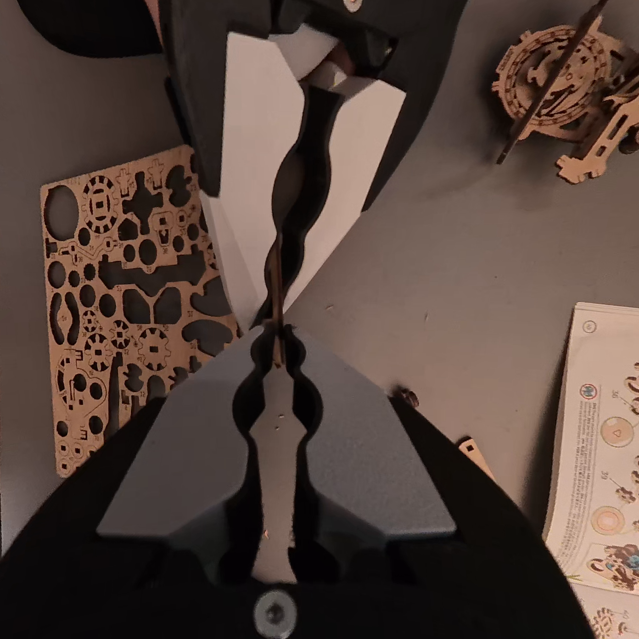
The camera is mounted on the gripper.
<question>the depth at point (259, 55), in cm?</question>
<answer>10.5 cm.</answer>
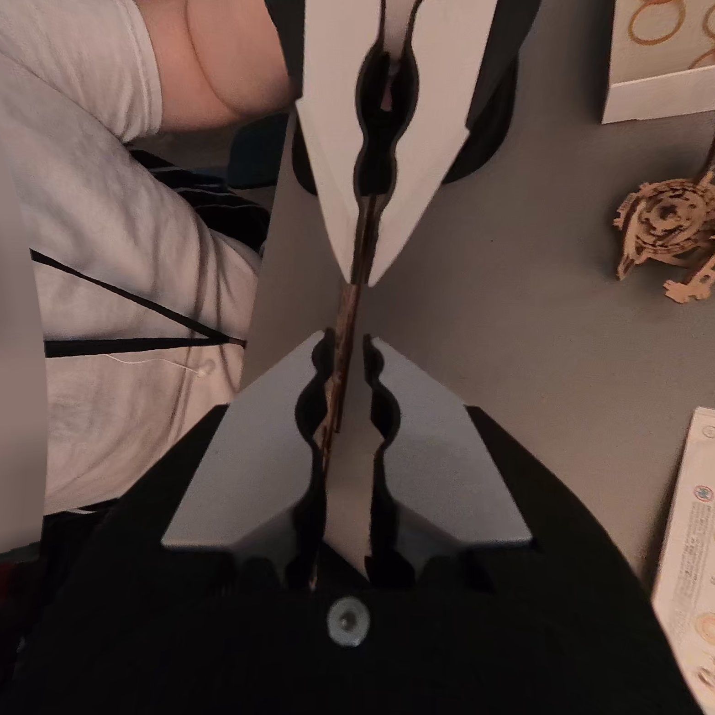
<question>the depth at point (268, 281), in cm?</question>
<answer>35.5 cm.</answer>
